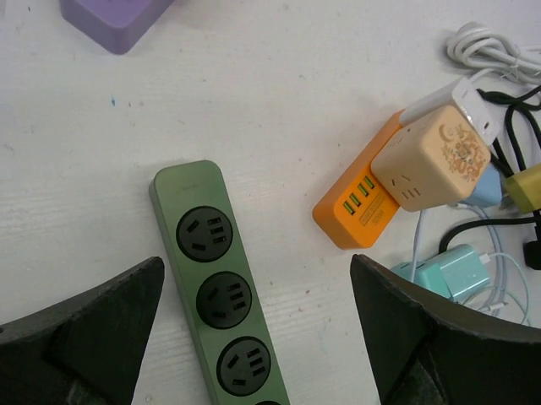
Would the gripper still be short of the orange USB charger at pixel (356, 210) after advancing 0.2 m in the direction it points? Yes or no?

No.

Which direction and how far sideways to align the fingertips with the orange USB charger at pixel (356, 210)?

0.073 m right.

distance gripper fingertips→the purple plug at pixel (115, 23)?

Around 0.179 m.

